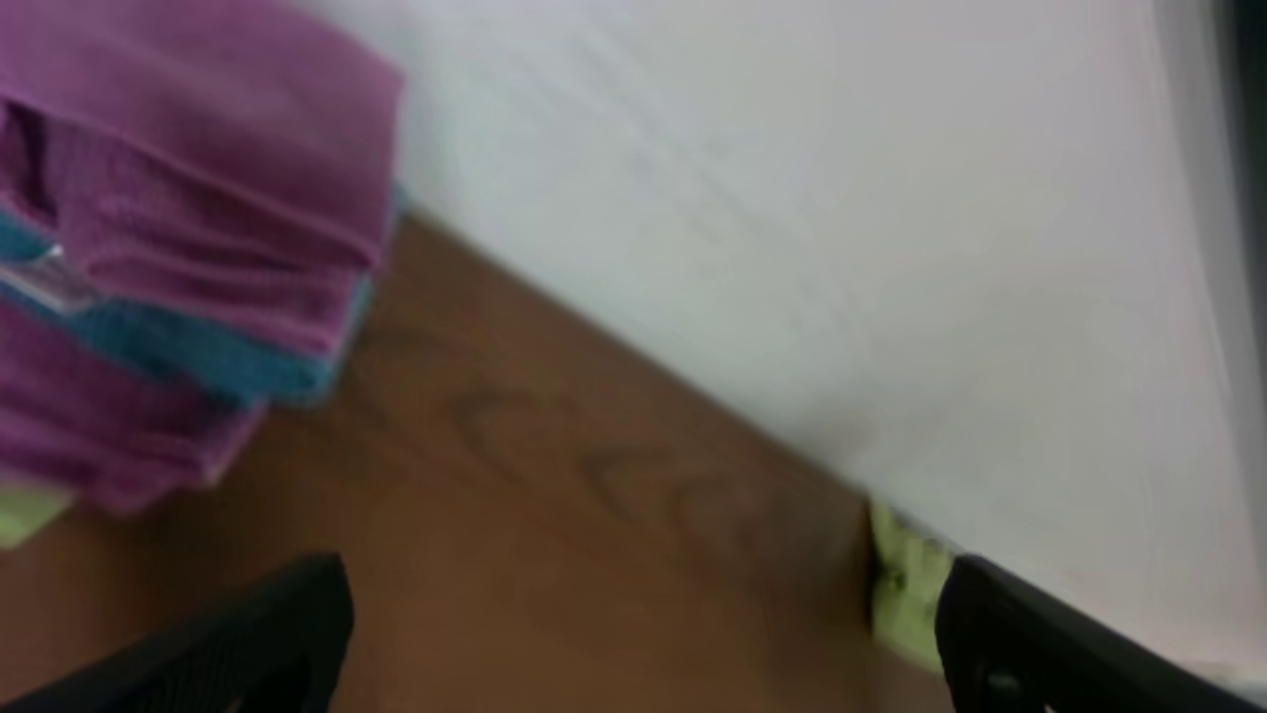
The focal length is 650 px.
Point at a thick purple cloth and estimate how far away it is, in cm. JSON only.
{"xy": [121, 436], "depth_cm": 22.5}
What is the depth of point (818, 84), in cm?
32.1
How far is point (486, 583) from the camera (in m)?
0.384
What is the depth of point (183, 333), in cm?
21.7
